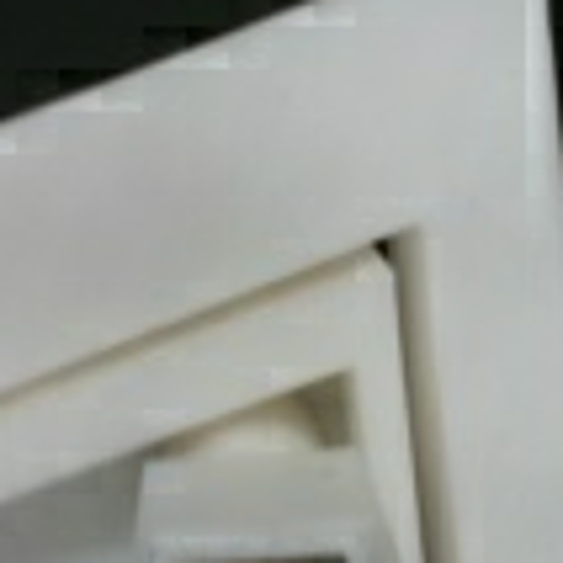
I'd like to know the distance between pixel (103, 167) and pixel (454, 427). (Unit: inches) 2.1
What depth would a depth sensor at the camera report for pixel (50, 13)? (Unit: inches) 5.4
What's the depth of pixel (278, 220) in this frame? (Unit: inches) 4.6
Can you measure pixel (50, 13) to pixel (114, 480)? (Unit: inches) 1.8
